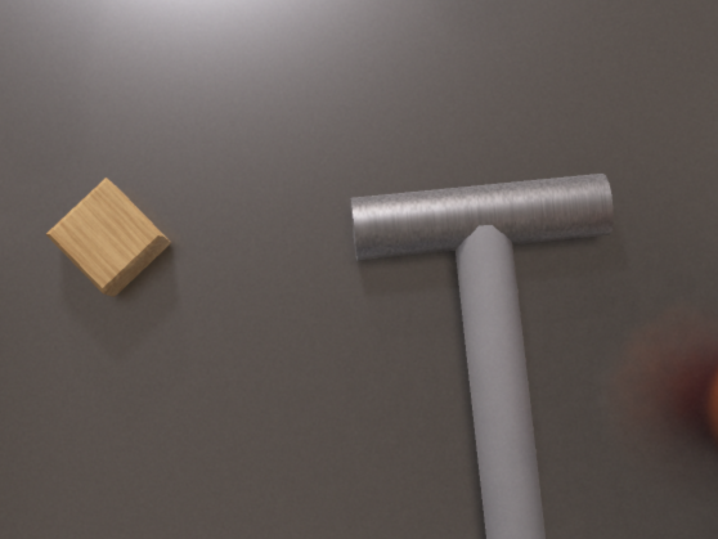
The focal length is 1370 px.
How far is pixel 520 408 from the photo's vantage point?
575 millimetres

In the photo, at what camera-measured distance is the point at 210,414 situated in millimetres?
595

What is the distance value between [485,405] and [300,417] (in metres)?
0.081

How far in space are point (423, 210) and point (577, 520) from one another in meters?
0.151

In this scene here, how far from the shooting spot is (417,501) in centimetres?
59.5

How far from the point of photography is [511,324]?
577mm

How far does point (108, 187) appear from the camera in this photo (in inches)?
22.31

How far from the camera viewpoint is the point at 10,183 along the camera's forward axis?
0.600m

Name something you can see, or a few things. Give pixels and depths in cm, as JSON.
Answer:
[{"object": "cube", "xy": [108, 238], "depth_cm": 56.5}, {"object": "hammer", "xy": [494, 338], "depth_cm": 57.5}]

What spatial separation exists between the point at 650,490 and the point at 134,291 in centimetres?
24.0

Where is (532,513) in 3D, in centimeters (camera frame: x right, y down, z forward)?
(7.2, 10.2, 57.2)

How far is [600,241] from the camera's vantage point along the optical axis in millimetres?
605

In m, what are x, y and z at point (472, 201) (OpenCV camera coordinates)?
(0.048, -0.029, 0.579)

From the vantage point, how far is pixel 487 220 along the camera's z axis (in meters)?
0.577
